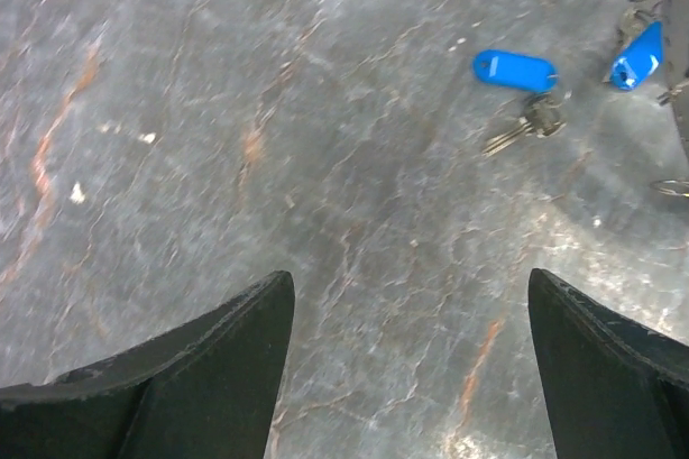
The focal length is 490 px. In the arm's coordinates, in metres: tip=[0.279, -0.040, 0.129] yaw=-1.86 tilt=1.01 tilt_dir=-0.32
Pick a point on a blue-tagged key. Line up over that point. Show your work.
Blue-tagged key: pixel (504, 69)
Where the gripper would land: (402, 283)
Offset right in the image ≈ 0.058 m
Offset up in the image ≈ 0.121 m
Image right, in the arm's axes = (cos(yaw), sin(yaw)) = (cos(-1.86), sin(-1.86)) = (-0.285, -0.958)
Image up, in the arm's axes = (-sin(yaw), cos(yaw)) = (0.958, -0.285)
Move = offset right * image right + offset up * image up = 0.058 * (-0.285, -0.958) + 0.121 * (0.958, -0.285) = (0.099, -0.090) m
New position = tip + move = (0.279, -0.040) + (0.099, -0.090) = (0.378, -0.130) m
Length of the move = sqrt(0.099^2 + (-0.090)^2) = 0.134 m
Lined up before moving (within 0.02 m)? 0.134 >= 0.02, so no
